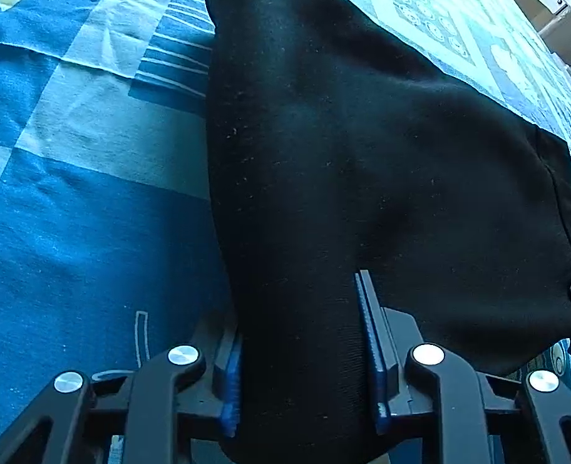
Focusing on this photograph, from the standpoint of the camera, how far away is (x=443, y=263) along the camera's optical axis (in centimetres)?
15.0

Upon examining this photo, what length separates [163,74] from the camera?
0.177 metres

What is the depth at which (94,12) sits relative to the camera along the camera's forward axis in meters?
0.170

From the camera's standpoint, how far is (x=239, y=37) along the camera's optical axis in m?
0.127

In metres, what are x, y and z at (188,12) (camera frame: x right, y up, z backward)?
(-0.062, 0.133, -0.204)

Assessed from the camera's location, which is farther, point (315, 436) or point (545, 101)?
point (545, 101)

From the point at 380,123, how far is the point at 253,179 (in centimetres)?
7.6

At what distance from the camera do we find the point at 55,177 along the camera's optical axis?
0.132 metres

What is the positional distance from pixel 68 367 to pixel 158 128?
108 millimetres

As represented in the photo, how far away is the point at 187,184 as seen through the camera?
160mm

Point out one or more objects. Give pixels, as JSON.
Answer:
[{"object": "black pants", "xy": [371, 158]}]

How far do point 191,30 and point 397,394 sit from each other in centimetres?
21.1

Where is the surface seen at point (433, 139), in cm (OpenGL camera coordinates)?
(7.1, 4.3, -17.1)

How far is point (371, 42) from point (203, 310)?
0.494 ft

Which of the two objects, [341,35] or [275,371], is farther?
[341,35]

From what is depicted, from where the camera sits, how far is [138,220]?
0.142 metres

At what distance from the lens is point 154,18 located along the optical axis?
0.189m

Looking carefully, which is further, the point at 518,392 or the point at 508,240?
the point at 508,240
